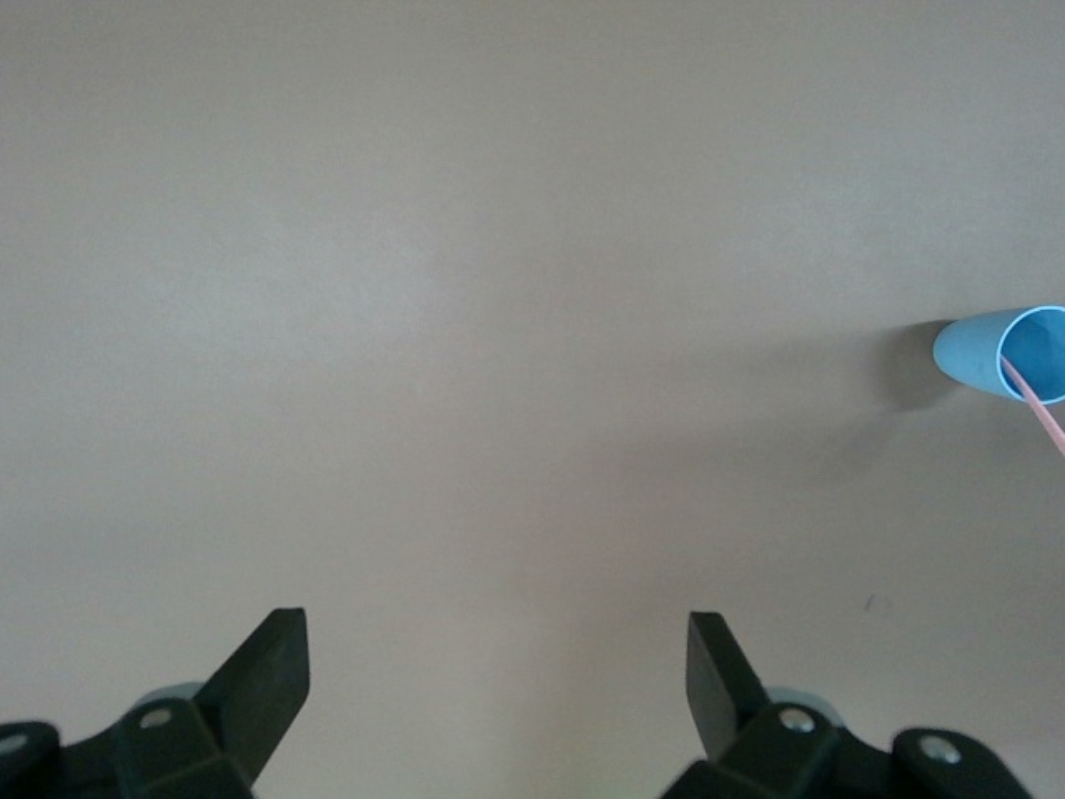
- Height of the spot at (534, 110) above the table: 0 mm
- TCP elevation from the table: 449 mm
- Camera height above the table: 603 mm
